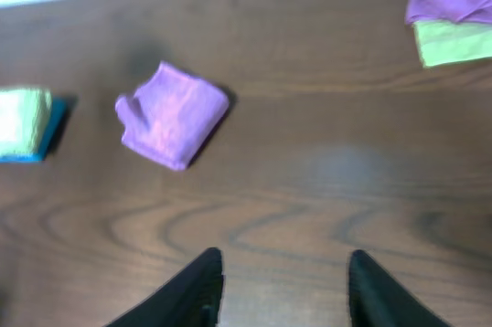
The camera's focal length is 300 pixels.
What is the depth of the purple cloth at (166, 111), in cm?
46.6
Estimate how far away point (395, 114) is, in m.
0.416
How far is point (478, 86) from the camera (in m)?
0.411
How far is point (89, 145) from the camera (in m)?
0.500
